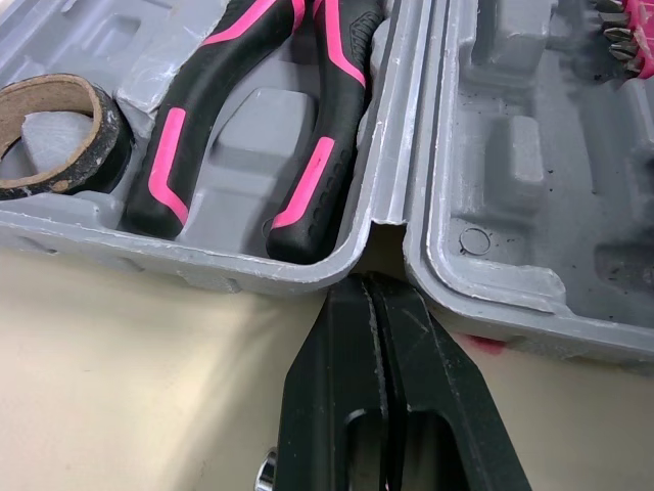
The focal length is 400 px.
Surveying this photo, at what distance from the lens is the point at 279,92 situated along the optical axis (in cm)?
11.4

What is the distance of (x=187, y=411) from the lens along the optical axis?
0.09m

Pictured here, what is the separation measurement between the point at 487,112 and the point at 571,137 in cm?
2.4

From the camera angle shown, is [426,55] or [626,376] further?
[426,55]

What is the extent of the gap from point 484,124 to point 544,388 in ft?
0.23

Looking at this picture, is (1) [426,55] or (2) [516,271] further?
(1) [426,55]

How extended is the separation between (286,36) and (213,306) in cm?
8.7

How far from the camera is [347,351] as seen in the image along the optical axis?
0.215 feet

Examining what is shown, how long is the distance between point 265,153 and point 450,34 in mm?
62

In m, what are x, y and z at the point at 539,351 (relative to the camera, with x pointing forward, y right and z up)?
(0.087, 0.046, -0.023)

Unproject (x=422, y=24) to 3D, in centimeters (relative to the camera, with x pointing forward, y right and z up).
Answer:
(11.6, 2.7, 6.4)

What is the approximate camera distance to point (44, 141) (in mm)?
106

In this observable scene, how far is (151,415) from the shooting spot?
3.41 inches

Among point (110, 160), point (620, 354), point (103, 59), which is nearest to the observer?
point (620, 354)

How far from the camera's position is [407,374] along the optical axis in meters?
0.06

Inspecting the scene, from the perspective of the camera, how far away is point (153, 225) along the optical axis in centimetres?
9.2

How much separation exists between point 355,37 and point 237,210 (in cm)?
6.1

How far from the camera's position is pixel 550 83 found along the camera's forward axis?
4.83 inches

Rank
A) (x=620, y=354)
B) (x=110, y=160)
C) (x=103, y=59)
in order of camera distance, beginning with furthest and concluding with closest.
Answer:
(x=103, y=59) → (x=110, y=160) → (x=620, y=354)

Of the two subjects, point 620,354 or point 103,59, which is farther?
point 103,59

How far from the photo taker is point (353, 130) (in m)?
0.10

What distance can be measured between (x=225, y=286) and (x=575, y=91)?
11.7 cm

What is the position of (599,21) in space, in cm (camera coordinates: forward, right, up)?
(13.1, 8.9, 7.3)
